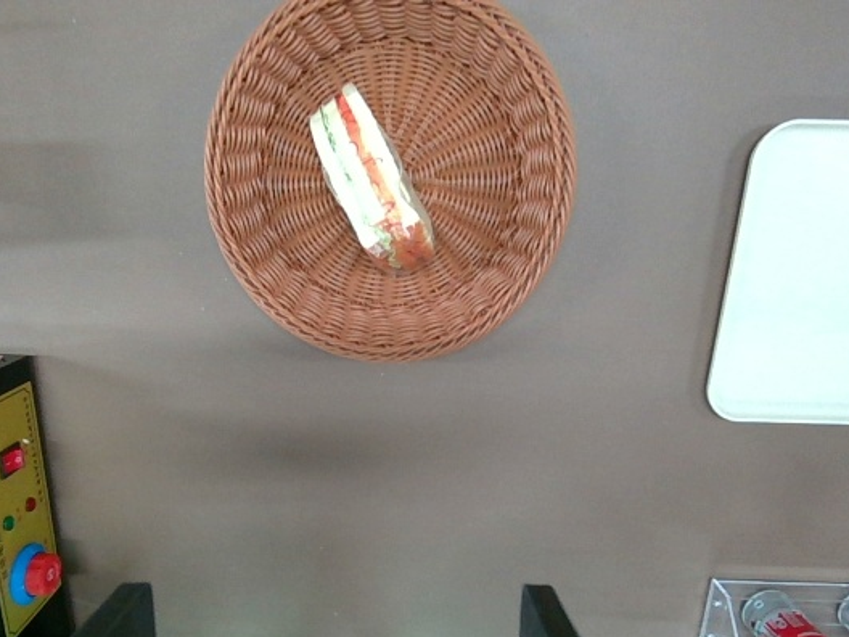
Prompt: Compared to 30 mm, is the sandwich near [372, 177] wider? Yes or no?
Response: Yes.

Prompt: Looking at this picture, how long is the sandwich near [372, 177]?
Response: 148 mm.

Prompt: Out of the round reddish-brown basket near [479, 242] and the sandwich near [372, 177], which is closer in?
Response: The sandwich.

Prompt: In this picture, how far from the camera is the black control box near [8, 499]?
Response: 570 mm.

